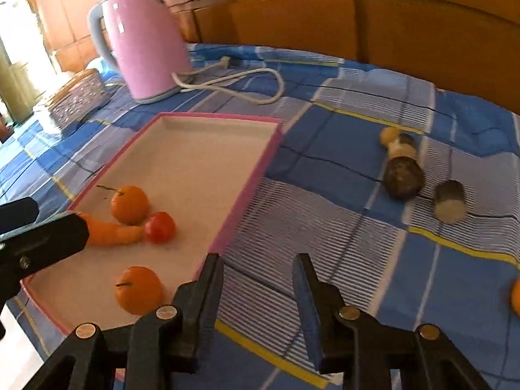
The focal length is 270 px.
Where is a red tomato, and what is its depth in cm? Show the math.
Position in the image: (160, 227)
Endpoints: (156, 212), (163, 242)
Apparent size = sqrt((163 - 156)^2 + (242 - 212)^2) = 31 px
True size ≈ 2.8 cm
Distance = focal length * true size / apparent size = 270 * 2.8 / 31 = 24.4 cm
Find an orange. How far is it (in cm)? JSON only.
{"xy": [138, 288], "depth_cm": 17.8}
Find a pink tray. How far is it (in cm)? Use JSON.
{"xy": [200, 165], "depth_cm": 31.9}
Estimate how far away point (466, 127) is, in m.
0.296
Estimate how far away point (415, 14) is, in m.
0.322
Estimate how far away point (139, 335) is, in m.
0.064
